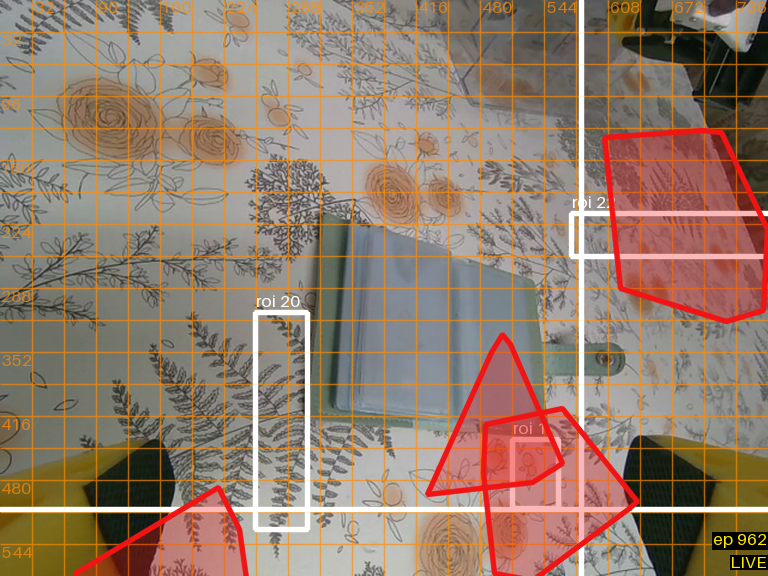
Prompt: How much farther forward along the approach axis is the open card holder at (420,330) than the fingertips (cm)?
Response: Roughly 14.3 cm ahead of the tips.

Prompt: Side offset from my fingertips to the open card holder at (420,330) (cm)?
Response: Maybe 1.5 cm to the right.

